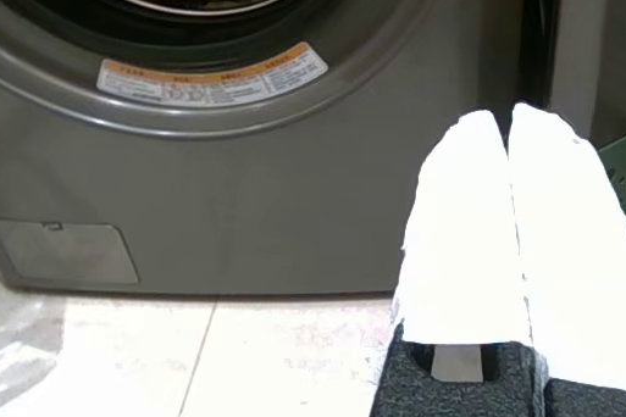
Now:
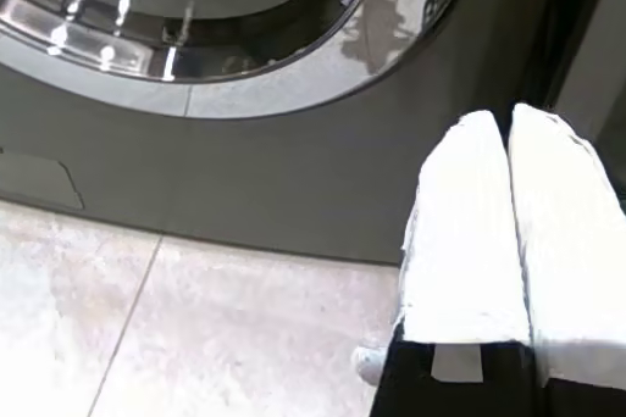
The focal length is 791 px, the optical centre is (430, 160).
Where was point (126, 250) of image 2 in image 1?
[182, 321]
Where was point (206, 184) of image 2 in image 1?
[253, 223]
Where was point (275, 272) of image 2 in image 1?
[330, 317]
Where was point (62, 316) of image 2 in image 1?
[129, 386]
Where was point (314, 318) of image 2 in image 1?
[375, 352]
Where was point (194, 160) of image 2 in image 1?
[239, 193]
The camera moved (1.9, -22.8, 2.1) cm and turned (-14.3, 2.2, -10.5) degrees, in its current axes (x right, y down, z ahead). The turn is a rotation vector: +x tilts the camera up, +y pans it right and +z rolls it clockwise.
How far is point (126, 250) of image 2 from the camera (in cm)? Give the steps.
Same point in image 1: (182, 321)
Lens distortion: small
Without the rotation = (182, 321) rotated by (14.3, -2.2, 10.5) degrees = (144, 73)
Shift in y = 73 - 250 = -177 px
Pixels from centre = 73 - 160 = -87 px
Depth = (focal length * move down - pixels from centre * move ahead) / shift = (791 * (-22.8) - (-87) * 2.1) / (-177) = (-18034.8 - (-182.7)) / (-177) = -17852.1 / (-177) = 100.9 cm
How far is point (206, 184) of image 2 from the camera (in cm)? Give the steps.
Same point in image 1: (253, 223)
Lens distortion: small
Without the rotation = (253, 223) rotated by (14.3, -2.2, 10.5) degrees = (227, -13)
Shift in y = -13 - 184 = -197 px
Pixels from centre = -13 - 160 = -173 px
Depth = (focal length * move down - pixels from centre * move ahead) / shift = (791 * (-22.8) - (-173) * 2.1) / (-197) = (-18034.8 - (-363.3)) / (-197) = -17671.5 / (-197) = 89.7 cm
